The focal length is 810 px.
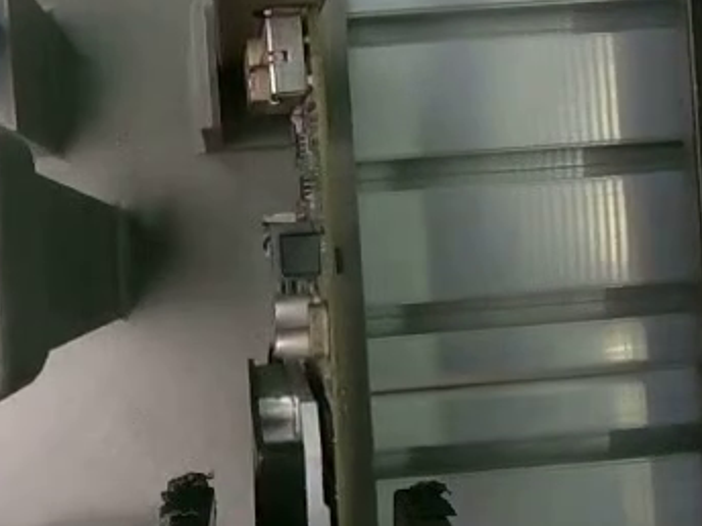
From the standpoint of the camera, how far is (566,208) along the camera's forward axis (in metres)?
0.23

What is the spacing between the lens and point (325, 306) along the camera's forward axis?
0.449 feet

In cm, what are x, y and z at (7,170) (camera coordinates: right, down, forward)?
(-3.4, -0.9, 7.6)

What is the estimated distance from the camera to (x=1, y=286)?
0.07m

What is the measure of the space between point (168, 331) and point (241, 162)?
49 millimetres

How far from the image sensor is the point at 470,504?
0.740 ft

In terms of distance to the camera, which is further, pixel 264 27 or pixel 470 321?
pixel 470 321

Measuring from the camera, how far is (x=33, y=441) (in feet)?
0.67

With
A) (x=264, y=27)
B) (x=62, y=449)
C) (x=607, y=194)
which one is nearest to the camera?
(x=264, y=27)

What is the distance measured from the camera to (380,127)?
221 mm

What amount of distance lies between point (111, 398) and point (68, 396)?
11 millimetres

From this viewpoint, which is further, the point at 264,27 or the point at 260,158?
the point at 260,158

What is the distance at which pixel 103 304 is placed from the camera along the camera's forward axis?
0.568 feet

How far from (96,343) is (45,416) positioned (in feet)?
0.08

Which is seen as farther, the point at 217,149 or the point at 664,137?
the point at 664,137

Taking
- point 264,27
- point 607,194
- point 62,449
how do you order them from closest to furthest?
point 264,27 → point 62,449 → point 607,194

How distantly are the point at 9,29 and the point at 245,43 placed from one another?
56 millimetres

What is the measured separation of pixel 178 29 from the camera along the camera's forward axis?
0.21 m

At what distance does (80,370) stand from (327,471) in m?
0.10

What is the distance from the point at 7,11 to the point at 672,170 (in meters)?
0.17

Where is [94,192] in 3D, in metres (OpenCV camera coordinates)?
(-0.068, -0.019, 0.208)

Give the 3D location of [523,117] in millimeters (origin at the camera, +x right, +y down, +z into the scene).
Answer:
(46, -40, 224)

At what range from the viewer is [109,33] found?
0.683ft
